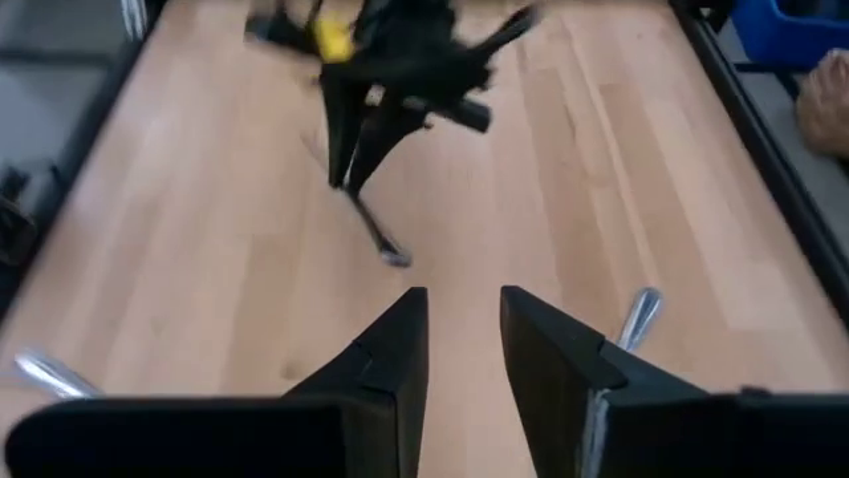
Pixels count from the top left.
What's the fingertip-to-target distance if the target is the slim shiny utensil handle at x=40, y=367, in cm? Around 39.2 cm to the slim shiny utensil handle at x=40, y=367.
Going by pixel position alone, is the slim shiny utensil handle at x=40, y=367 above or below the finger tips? In the photo, the slim shiny utensil handle at x=40, y=367 is below the finger tips.
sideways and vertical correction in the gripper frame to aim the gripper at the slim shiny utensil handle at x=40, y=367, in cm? To center the slim shiny utensil handle at x=40, y=367 on the tool axis, the gripper moves 31.0 cm left and 15.8 cm down.
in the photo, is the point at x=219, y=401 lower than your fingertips Yes.
